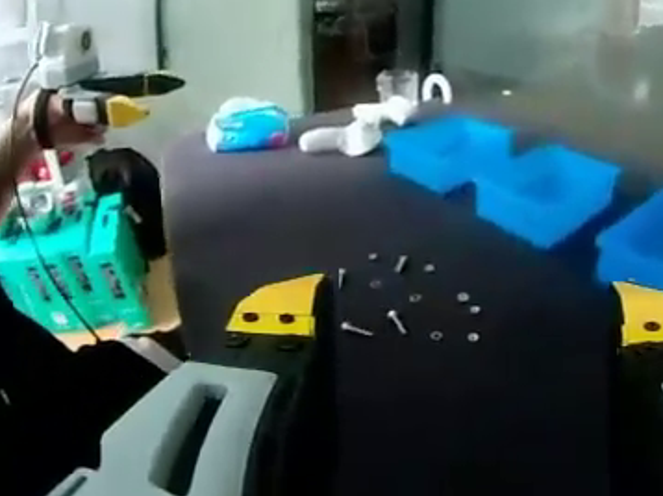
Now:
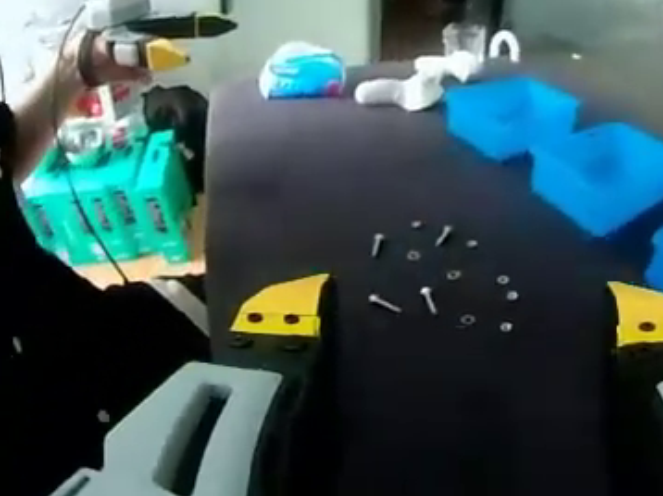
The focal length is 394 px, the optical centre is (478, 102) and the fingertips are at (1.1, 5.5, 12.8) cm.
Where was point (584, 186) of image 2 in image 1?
[527, 204]
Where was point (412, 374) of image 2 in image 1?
[393, 388]
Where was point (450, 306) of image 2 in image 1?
[418, 325]
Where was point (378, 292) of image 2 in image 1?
[349, 320]
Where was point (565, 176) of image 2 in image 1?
[508, 199]
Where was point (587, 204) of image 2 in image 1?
[532, 221]
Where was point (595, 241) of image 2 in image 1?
[542, 253]
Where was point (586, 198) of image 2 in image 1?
[530, 216]
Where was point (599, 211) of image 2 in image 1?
[543, 226]
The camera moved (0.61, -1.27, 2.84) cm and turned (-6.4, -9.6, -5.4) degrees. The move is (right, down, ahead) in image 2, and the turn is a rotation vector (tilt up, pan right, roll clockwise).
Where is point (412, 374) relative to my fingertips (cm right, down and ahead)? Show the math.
Same point in image 1: (393, 388)
Lens distortion: too large to triangulate
Depth by eye ≈ 20.9 cm
Right of the camera ≈ -4.3 cm
Down from the camera ≈ 17.8 cm
Offset = (right, down, depth) - fingertips = (-4.3, 17.8, 20.9) - (1.1, 5.5, 12.8) = (-5.4, 12.3, 8.1) cm
Between the fingers? no
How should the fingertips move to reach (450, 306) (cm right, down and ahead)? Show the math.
Same point in image 1: (418, 325)
Lens distortion: too large to triangulate
Depth by eye ≈ 27.0 cm
Right of the camera ≈ -2.1 cm
Down from the camera ≈ 15.5 cm
Offset = (right, down, depth) - fingertips = (-2.1, 15.5, 27.0) - (1.1, 5.5, 12.8) = (-3.2, 10.0, 14.2) cm
Between the fingers? no
